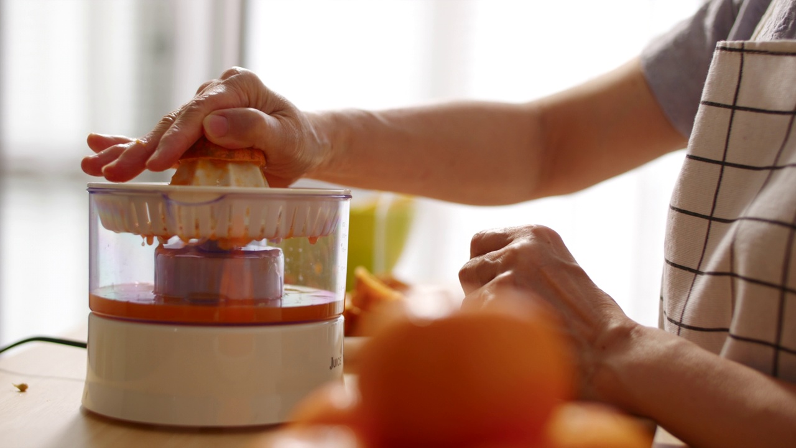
Compared to 8 centimetres, is the citrus juicer wider? (Y/N)
Y
Okay, and how long is the juicer lid at (214, 189)? A rough figure will do. Write numbers in words.
sixteen centimetres
Determine the length of the white juicer base. A rough figure will do. Write numbers in words.
fifteen centimetres
What is the distance between the camera and the juicer lid at (214, 189)? A rough figure will do. Write numbers in words.
sixty-two centimetres
What depth does the camera see the citrus juicer at? A rough figure will do. Write numbers in words.
sixty-five centimetres
